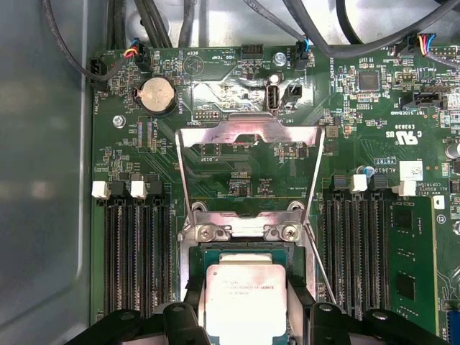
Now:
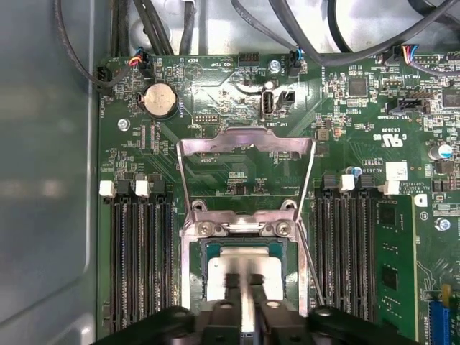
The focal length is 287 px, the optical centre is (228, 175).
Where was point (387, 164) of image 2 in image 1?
[401, 163]
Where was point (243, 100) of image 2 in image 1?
[246, 95]
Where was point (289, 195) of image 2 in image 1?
[295, 196]
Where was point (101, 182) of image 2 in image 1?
[94, 182]
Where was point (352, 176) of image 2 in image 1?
[364, 176]
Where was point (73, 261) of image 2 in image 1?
[63, 268]
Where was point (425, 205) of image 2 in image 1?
[442, 207]
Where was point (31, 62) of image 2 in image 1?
[14, 51]
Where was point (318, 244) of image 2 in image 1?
[327, 249]
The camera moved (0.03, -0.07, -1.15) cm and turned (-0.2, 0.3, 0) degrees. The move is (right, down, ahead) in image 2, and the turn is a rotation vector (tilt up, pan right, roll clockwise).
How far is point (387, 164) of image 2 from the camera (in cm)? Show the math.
Same point in image 1: (401, 163)
Lens distortion: small
Without the rotation = (401, 163) rotated by (0.2, -0.3, 0) degrees = (399, 162)
Disparity in x = 399 - 387 = 12 px
Pixels from centre = 399 - 228 = 171 px
Depth = (focal length * move right - pixels from centre * move ahead) / disparity = (287 * 0.03 - 171 * (-1.15)) / 12 = (8.61 - (-196.65)) / 12 = 205.26 / 12 = 17.1 cm
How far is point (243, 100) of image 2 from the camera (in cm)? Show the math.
Same point in image 1: (246, 95)
Lens distortion: small
Without the rotation = (246, 95) rotated by (0.2, -0.3, 0) degrees = (245, 94)
Disparity in y = 94 - 100 = -6 px, too small to triangulate
Depth ≈ 17.8 cm
